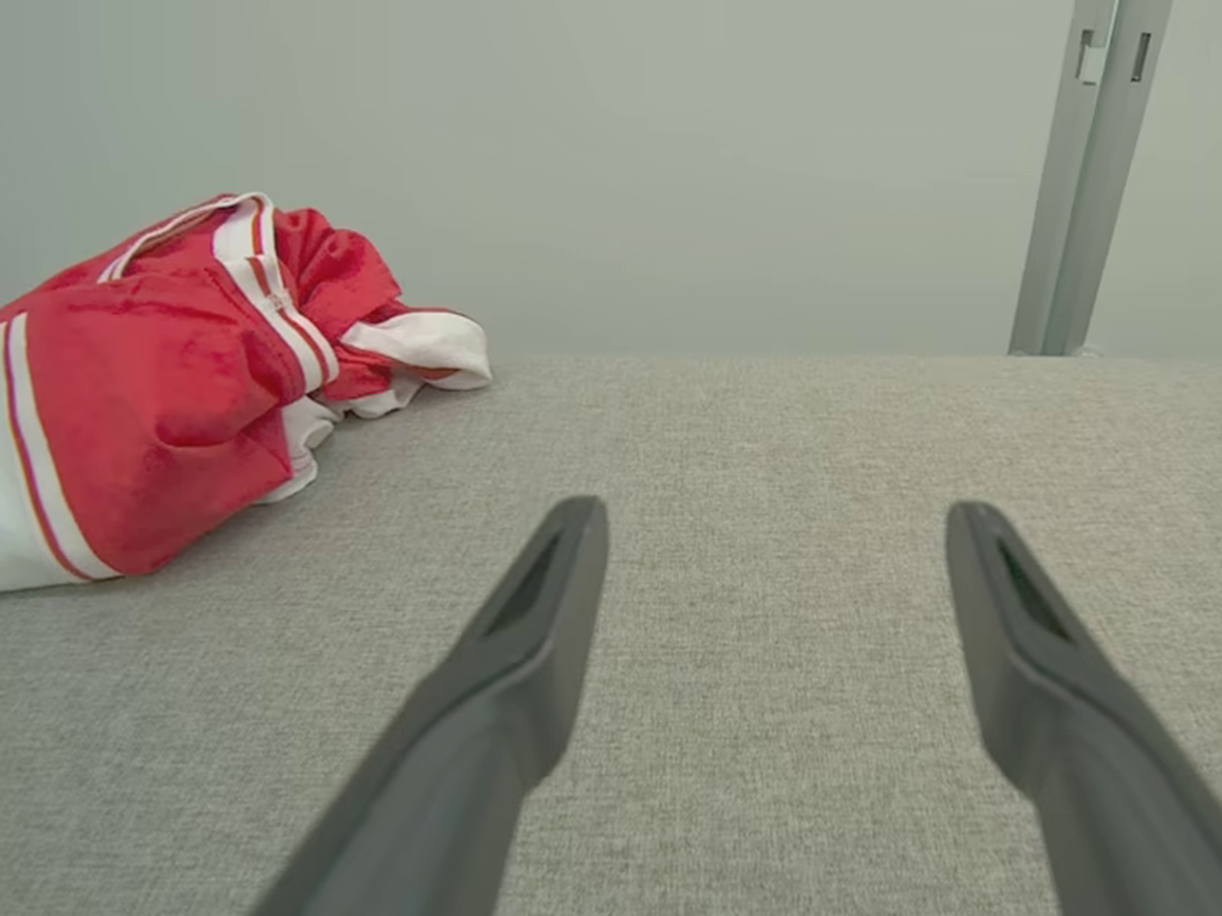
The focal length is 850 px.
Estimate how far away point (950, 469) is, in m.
0.340
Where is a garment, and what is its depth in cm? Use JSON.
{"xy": [131, 406], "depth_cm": 25.3}
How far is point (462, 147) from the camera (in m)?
0.664
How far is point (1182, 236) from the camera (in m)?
0.719
